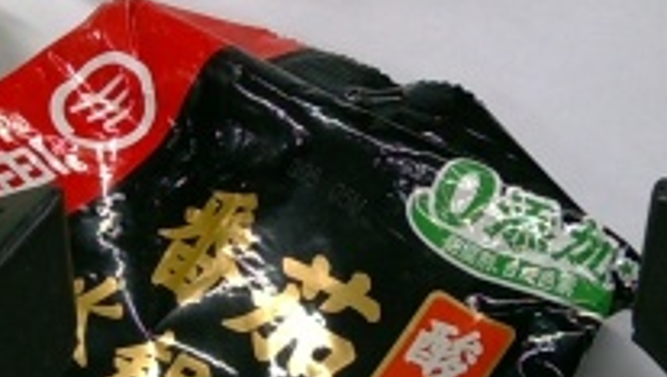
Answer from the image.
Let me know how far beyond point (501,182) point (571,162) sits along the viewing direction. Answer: About 5.2 centimeters.
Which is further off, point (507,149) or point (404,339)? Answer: Point (507,149).
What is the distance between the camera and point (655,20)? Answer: About 22.0 centimeters.
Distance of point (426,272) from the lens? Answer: About 12.7 centimeters.
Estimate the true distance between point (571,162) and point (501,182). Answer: About 6.0 centimeters.
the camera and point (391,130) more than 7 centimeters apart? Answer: Yes.
